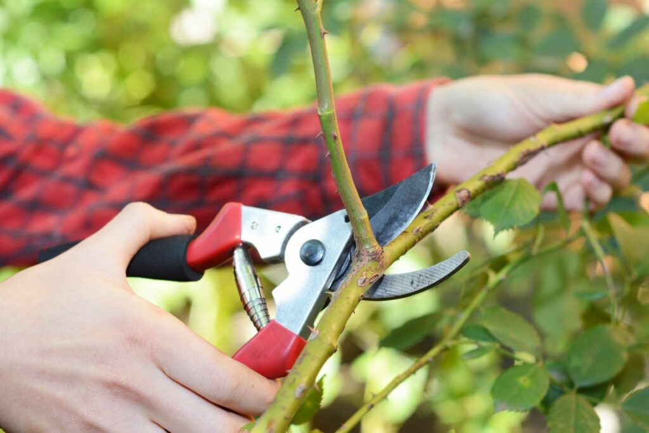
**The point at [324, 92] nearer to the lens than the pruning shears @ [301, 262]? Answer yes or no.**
yes

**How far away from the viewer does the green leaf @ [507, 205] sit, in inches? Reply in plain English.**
The green leaf @ [507, 205] appears at a camera distance of 18.1 inches.

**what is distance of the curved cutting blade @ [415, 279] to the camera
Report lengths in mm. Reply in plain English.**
The depth of the curved cutting blade @ [415, 279] is 415 millimeters.

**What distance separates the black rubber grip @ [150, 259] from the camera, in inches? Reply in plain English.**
The distance between the lens and the black rubber grip @ [150, 259] is 17.9 inches.

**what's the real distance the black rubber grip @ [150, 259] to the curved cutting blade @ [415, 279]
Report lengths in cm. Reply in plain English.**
Going straight from the black rubber grip @ [150, 259] to the curved cutting blade @ [415, 279] covers 13.0 centimeters.

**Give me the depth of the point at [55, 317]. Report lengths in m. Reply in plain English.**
From the viewpoint of this photo, the point at [55, 317] is 0.423 meters away.

